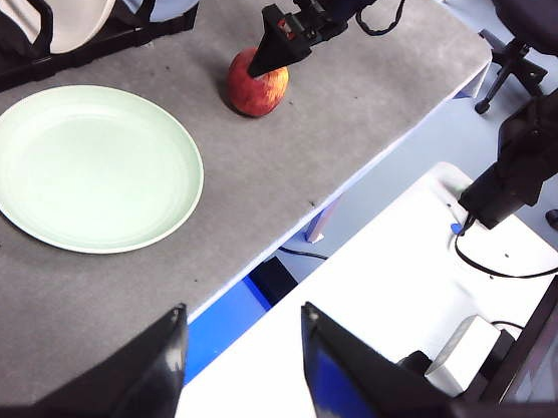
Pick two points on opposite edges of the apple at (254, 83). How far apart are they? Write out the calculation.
Real size ≈ 7.0 cm
Edge pixels: (230, 68), (280, 100)
Apparent size = sqrt((280 - 230)^2 + (100 - 68)^2) = 59 px
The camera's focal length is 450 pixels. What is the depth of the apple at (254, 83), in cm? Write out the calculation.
Depth = focal length * real size / apparent size = 450 * 7.0 / 59 = 53.4 cm
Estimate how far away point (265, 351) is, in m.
0.413
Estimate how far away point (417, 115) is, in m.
0.676
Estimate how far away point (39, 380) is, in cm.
34.6
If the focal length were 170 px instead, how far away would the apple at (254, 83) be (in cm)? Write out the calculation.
Depth = focal length * real size / apparent size = 170 * 7.0 / 59 = 20.2 cm
